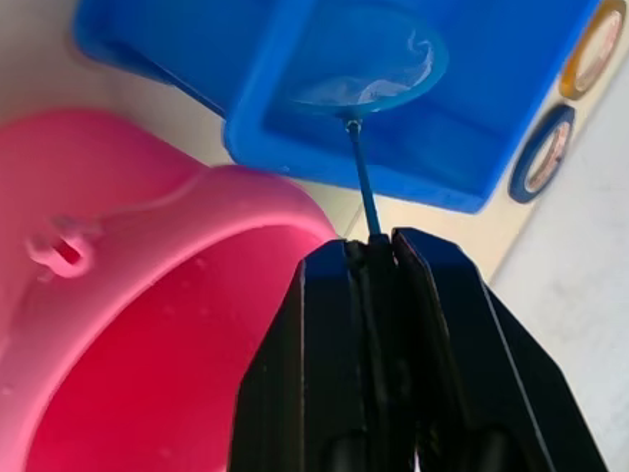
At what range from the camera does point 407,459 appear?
67 millimetres

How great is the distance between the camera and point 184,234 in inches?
4.44

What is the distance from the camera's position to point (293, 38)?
116mm

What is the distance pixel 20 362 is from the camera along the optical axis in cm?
10.4

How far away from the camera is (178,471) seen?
0.493 ft

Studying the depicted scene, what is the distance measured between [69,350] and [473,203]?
0.192 m

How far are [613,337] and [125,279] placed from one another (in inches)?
23.97

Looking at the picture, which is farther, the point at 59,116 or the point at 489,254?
the point at 489,254

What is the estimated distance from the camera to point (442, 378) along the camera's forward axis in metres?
0.062

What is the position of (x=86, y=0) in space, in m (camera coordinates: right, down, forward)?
(-0.063, -0.065, 0.155)

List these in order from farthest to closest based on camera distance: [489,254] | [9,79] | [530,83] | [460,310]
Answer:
1. [489,254]
2. [530,83]
3. [9,79]
4. [460,310]

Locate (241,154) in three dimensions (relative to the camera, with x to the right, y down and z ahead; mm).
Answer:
(-16, -18, 122)

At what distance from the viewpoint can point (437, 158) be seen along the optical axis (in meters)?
0.262

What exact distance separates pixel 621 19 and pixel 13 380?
0.537 metres

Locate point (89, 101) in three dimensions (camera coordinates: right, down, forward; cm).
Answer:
(-6.7, -4.0, 17.0)

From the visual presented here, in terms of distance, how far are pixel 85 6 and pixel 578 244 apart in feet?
1.918

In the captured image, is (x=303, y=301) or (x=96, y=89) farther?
(x=96, y=89)

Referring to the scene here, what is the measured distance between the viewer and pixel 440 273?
0.241 feet

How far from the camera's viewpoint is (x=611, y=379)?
0.587m

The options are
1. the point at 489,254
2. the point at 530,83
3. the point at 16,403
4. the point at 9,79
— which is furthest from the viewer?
the point at 489,254

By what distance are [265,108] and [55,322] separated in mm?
60

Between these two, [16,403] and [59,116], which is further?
[59,116]

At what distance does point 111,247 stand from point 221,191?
0.088ft
